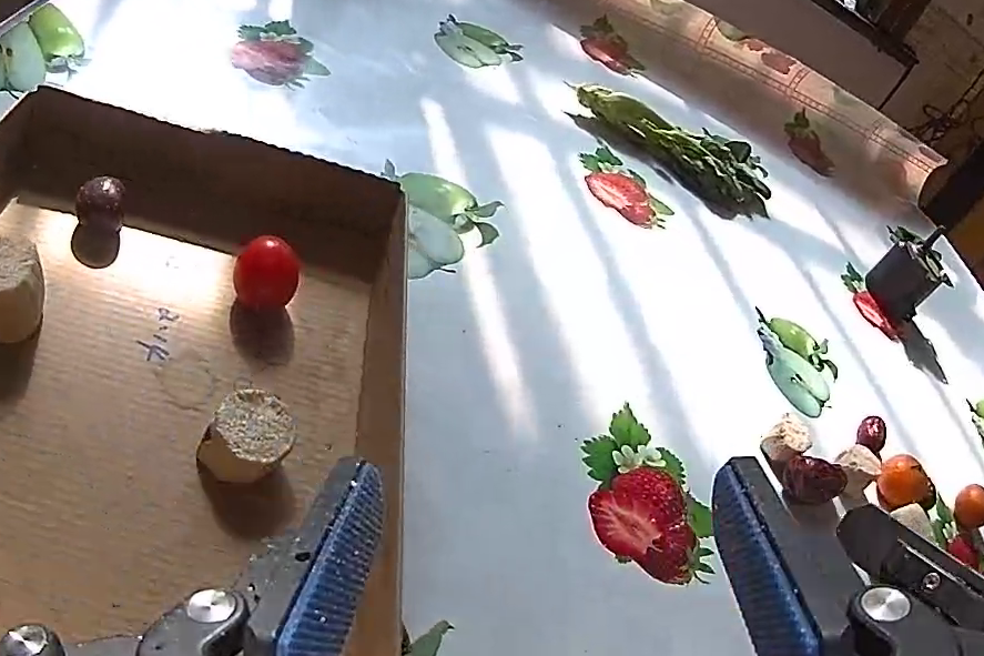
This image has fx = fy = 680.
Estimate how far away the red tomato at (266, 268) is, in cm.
27.9
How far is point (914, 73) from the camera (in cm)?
138.5
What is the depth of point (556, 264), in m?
0.392
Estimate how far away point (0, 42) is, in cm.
26.5
